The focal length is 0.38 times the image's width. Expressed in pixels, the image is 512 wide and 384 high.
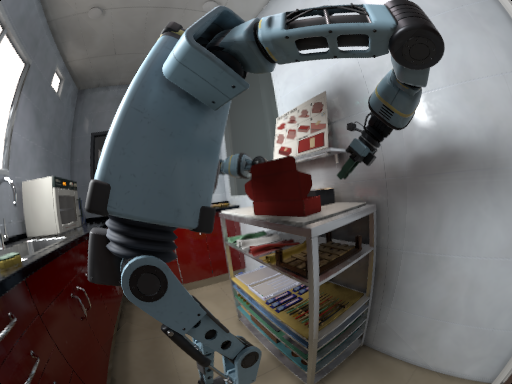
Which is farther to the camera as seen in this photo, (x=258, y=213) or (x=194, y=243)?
(x=194, y=243)

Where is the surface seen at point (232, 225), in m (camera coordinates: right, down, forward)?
(-0.239, 0.341, 1.930)

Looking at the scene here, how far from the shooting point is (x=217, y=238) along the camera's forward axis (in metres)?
1.844

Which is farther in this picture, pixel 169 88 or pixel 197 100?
pixel 197 100

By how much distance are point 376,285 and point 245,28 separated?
1029 mm

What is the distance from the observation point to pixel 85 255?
2.600 feet

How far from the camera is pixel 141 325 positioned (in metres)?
1.052

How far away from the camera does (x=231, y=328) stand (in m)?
1.099

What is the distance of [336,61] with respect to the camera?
74.9cm

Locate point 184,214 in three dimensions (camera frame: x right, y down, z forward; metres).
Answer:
(-0.128, 0.040, 0.328)

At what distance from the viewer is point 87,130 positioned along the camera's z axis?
5.274ft

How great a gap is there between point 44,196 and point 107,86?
1.826m

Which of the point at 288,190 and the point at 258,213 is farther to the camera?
the point at 258,213

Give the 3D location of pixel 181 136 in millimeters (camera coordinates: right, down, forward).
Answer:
(-139, -104, 331)

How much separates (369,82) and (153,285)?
3.274ft

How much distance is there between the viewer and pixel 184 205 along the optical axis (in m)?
0.329

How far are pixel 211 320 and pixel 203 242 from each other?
4.800 ft

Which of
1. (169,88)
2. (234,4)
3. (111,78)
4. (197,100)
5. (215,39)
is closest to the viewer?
(215,39)

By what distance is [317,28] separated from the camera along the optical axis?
0.618 feet

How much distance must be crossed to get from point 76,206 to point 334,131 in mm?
1861

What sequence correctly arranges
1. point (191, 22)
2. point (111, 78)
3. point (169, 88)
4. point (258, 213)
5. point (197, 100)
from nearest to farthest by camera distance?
point (169, 88)
point (197, 100)
point (258, 213)
point (191, 22)
point (111, 78)

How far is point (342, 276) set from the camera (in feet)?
2.928

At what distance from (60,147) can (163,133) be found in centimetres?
213.6
